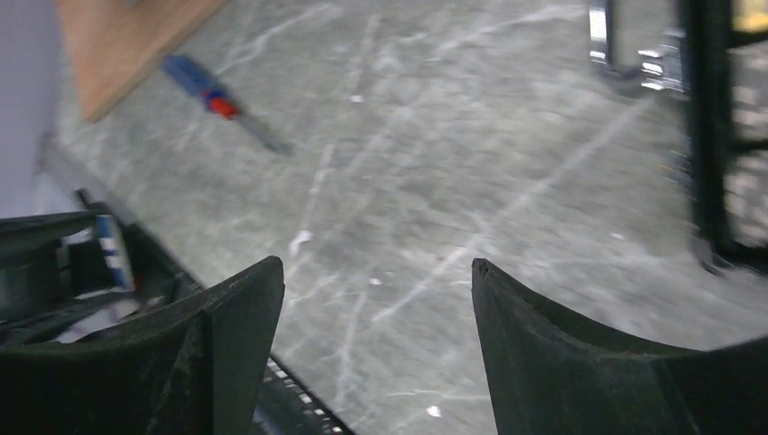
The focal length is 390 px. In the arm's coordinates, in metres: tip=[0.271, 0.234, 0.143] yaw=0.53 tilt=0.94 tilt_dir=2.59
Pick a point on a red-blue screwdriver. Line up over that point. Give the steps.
Red-blue screwdriver: pixel (217, 100)
Where the gripper would land: (490, 230)
Offset right in the image ≈ -0.252 m
Offset up in the image ≈ 0.110 m
Image right, in the arm's axes = (cos(yaw), sin(yaw)) = (cos(0.53), sin(0.53)) = (0.863, 0.506)
Image up, in the arm's axes = (-sin(yaw), cos(yaw)) = (-0.506, 0.863)
Move = offset right * image right + offset up * image up = -0.252 * (0.863, 0.506) + 0.110 * (-0.506, 0.863) = (-0.273, -0.033) m
New position = tip + move = (0.271, 0.234) + (-0.273, -0.033) = (-0.002, 0.201) m
Length of the move = sqrt((-0.273)^2 + (-0.033)^2) = 0.275 m
Lined up before the move (within 0.02 m)? 0.275 >= 0.02, so no
